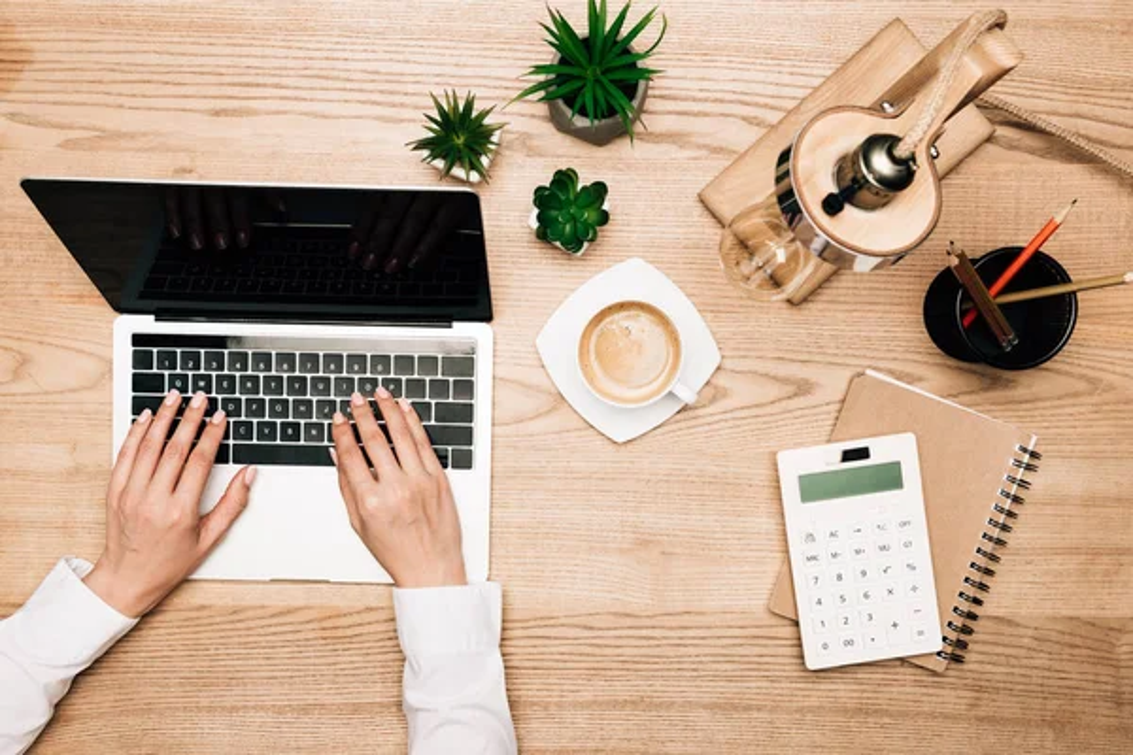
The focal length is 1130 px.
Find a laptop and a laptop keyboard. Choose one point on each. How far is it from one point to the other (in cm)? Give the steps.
Laptop: pixel (295, 338), depth ≈ 86.4 cm
Laptop keyboard: pixel (304, 391), depth ≈ 86.7 cm
Difference in the image plane ≈ 4.1 cm
Depth difference = 86.7 - 86.4 = 0.3 cm
Total distance = √(difference in the image plane² + depth difference²) = √(4.1² + 0.3²) = 4.1 cm
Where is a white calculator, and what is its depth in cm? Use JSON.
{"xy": [860, 552], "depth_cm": 87.5}
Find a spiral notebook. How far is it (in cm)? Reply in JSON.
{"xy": [950, 491], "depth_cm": 87.9}
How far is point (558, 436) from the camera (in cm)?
88.2
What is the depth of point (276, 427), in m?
0.871
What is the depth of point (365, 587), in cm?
88.4
